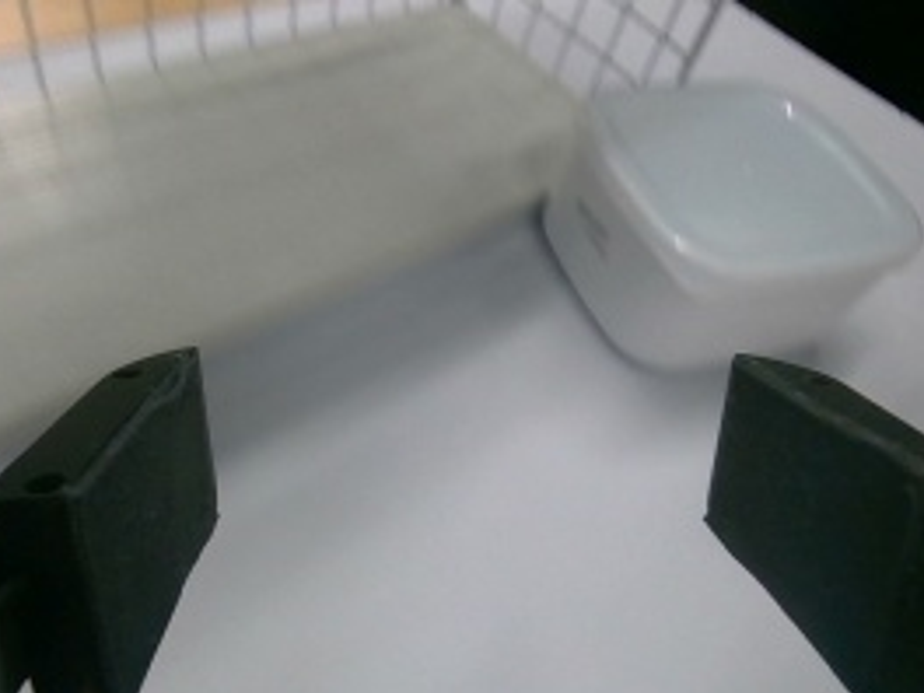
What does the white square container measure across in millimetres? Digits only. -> 135
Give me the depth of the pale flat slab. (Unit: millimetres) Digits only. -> 294
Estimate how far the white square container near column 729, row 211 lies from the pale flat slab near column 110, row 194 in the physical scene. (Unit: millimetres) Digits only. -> 234
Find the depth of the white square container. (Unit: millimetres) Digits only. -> 275
